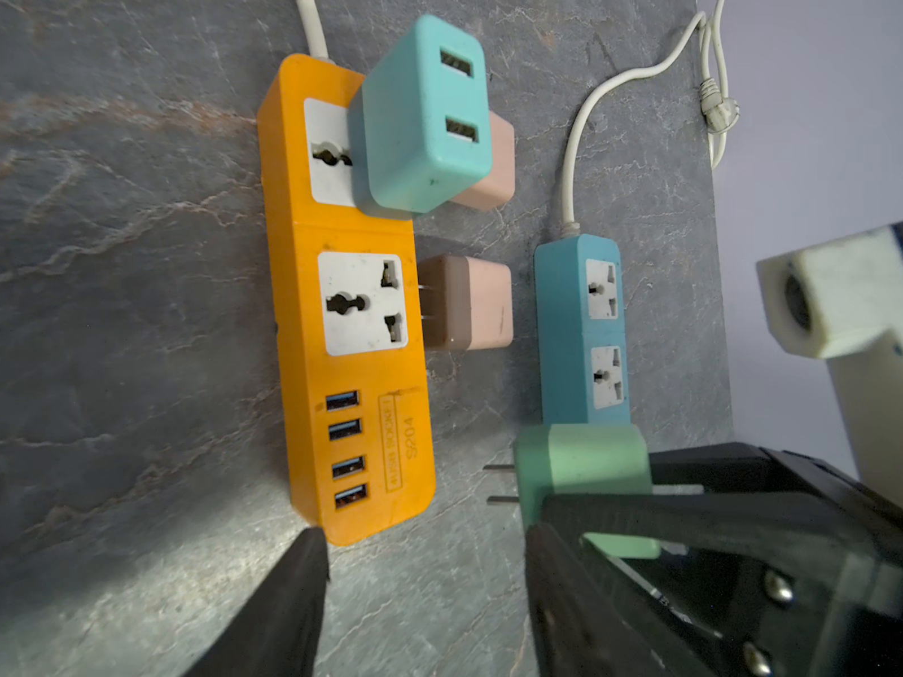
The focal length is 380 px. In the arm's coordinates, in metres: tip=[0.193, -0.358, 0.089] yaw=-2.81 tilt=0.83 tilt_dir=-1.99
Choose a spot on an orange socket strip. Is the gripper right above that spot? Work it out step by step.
Orange socket strip: at (357, 414)
Where the gripper would land: (338, 504)
Error right in the picture ≈ 0.007 m
Error up in the picture ≈ 0.027 m
Picture right, in the arm's axes = (cos(yaw), sin(yaw)) = (cos(-2.81), sin(-2.81)) = (-0.946, -0.326)
Picture up, in the arm's axes = (-sin(yaw), cos(yaw)) = (0.326, -0.946)
Move = error right × picture right + error up × picture up = 0.007 × (-0.946, -0.326) + 0.027 × (0.326, -0.946) = (0.002, -0.028) m
New position = tip + move = (0.193, -0.358) + (0.002, -0.028) = (0.195, -0.386) m
Length of the move = √(0.002² + (-0.028)²) = 0.028 m
Lined up (within 0.02 m)? 0.028 ≥ 0.02, so no
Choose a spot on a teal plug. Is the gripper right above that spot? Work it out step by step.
Teal plug: at (425, 88)
Where the gripper would land: (338, 504)
Error right in the picture ≈ 0.000 m
Error up in the picture ≈ 0.111 m
Picture right, in the arm's axes = (cos(yaw), sin(yaw)) = (cos(-2.81), sin(-2.81)) = (-0.946, -0.326)
Picture up, in the arm's axes = (-sin(yaw), cos(yaw)) = (0.326, -0.946)
Move = error right × picture right + error up × picture up = 0.000 × (-0.946, -0.326) + 0.111 × (0.326, -0.946) = (0.036, -0.105) m
New position = tip + move = (0.193, -0.358) + (0.036, -0.105) = (0.229, -0.463) m
Length of the move = √(0.036² + (-0.105)²) = 0.111 m
Lined up (within 0.02 m)? 0.111 ≥ 0.02, so no
